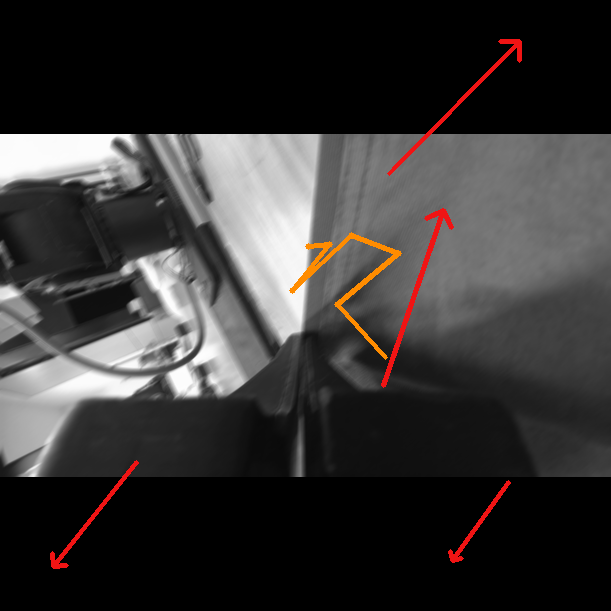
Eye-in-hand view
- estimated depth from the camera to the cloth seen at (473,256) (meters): 0.08
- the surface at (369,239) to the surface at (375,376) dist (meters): 0.06
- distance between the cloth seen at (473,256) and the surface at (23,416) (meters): 4.46
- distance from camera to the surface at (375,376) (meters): 0.14
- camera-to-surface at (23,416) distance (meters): 3.20
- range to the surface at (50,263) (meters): 0.24
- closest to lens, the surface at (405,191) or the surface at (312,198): surface at (405,191)
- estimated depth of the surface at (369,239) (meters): 0.11
